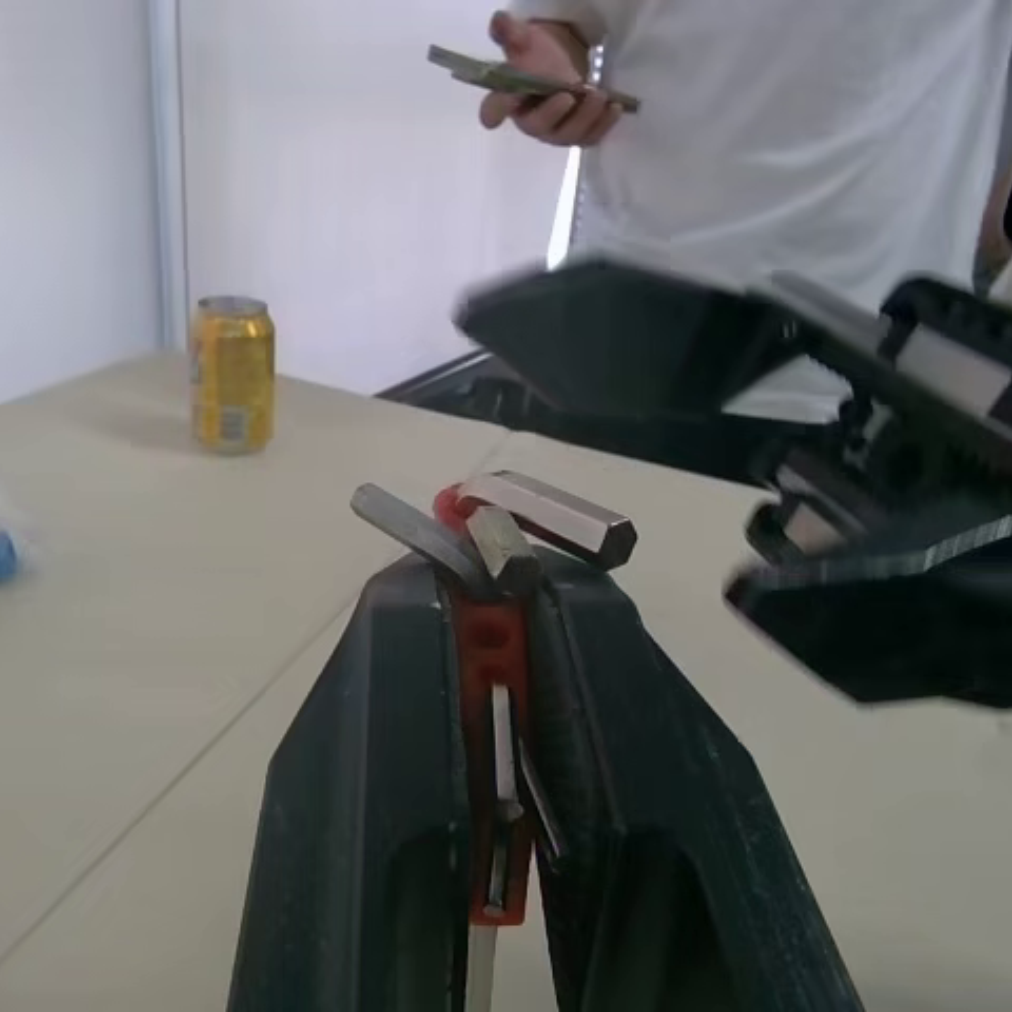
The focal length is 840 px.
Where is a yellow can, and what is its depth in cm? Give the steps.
Position in the image: (230, 374)
Opposite edges: (232, 298), (232, 454)
Apparent span = 454 - 298 = 156 px
Actual span ≈ 12.0 cm
Distance from the camera = focal length * actual span / apparent span = 840 * 12.0 / 156 = 64.6 cm
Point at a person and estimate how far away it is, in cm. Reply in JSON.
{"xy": [781, 150], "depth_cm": 81.0}
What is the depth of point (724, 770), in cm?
6.3
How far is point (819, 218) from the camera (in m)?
0.82
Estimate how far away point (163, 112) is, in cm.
102.9
